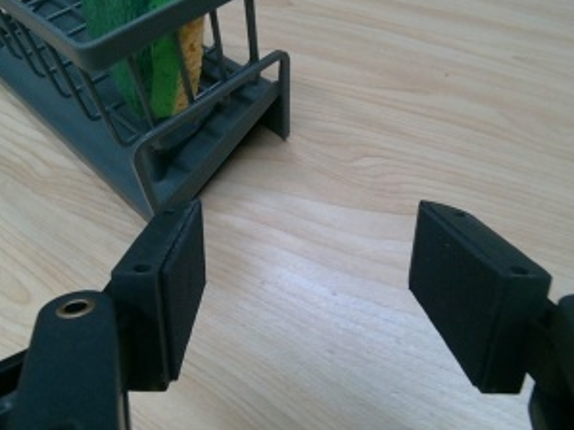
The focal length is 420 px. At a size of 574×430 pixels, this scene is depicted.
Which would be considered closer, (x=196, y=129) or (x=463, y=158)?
(x=196, y=129)

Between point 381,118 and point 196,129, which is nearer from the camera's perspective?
point 196,129

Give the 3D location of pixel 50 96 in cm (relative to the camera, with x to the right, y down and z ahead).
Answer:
(-14.2, -7.1, 24.4)

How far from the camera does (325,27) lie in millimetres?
317

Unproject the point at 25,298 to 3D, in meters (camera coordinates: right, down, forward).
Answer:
(-0.122, 0.039, 0.190)

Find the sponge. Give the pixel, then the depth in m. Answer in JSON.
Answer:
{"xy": [164, 87], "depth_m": 0.181}

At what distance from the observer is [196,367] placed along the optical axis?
170 millimetres

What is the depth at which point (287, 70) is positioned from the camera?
0.674ft

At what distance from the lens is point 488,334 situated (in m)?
0.08

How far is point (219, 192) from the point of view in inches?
8.79

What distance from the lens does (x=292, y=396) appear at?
0.16 meters

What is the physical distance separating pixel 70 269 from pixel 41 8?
186 millimetres

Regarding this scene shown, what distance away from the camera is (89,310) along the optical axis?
6.5cm

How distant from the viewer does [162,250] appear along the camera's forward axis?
0.256ft

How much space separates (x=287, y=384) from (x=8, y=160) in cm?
21.0

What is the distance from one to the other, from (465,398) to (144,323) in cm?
14.0

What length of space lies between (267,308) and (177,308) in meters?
0.11

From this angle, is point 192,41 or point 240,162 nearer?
point 192,41
